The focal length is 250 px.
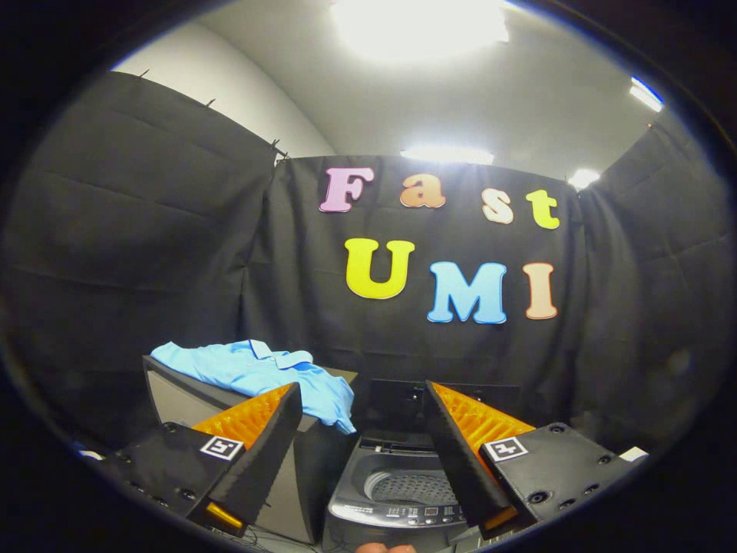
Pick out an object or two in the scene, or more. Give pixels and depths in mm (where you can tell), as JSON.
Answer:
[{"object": "washing machine", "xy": [401, 491]}, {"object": "blue clothes", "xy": [259, 372], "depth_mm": 374}, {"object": "box", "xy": [179, 399]}]

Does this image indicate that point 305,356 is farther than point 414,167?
No

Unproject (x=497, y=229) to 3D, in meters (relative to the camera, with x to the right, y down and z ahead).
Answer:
(0.627, -0.271, 1.100)

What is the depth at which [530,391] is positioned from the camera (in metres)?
0.878

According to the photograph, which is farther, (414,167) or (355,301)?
(414,167)

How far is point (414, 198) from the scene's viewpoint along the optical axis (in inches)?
48.07

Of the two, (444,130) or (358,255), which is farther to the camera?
(444,130)

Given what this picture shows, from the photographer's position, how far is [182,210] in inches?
30.35

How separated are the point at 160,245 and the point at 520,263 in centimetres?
152.3

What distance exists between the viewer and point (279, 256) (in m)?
1.146

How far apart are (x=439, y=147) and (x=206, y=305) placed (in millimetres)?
2791

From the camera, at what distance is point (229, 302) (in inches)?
40.03

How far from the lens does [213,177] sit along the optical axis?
0.907m

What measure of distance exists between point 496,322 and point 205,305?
1260 mm

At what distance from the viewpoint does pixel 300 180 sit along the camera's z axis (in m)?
1.275

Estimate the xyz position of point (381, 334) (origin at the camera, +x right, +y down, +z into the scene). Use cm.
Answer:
(5.6, 29.3, 108.0)

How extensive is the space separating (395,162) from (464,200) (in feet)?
1.540

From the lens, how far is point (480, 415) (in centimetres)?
9.5
